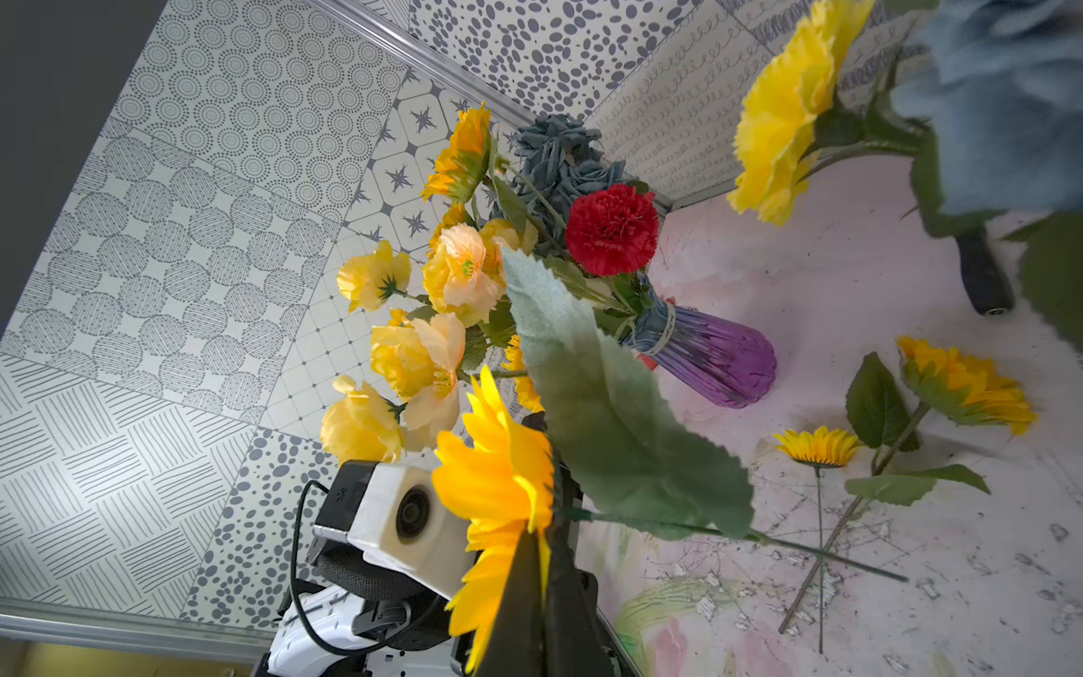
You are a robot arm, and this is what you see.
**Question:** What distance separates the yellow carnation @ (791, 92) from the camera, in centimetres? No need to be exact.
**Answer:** It's about 14 centimetres away.

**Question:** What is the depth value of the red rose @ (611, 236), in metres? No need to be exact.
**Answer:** I'd estimate 0.28 metres.

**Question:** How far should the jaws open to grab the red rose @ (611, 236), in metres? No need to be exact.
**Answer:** roughly 0.07 metres

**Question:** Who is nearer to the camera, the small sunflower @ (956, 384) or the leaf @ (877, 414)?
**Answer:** The small sunflower sits closer.

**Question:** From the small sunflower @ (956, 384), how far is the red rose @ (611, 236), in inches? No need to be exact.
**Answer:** Approximately 11 inches.

